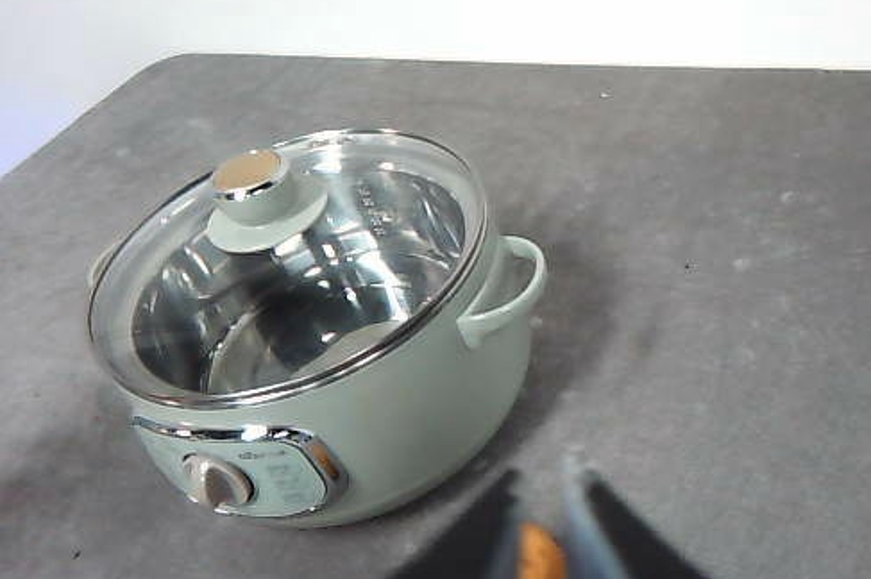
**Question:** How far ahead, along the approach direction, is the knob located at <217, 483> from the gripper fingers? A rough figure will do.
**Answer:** Measured along the approach axis, the fingertips are short of the knob located at <217, 483> by 0.26 m.

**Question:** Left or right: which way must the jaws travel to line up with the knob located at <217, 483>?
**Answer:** Aligning the TCP with the knob located at <217, 483> requires a shift to the left.

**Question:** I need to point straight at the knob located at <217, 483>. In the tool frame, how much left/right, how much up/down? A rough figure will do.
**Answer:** Aligning the claw with the knob located at <217, 483> in the gripper frame takes 0.18 m left and 0.16 m down.

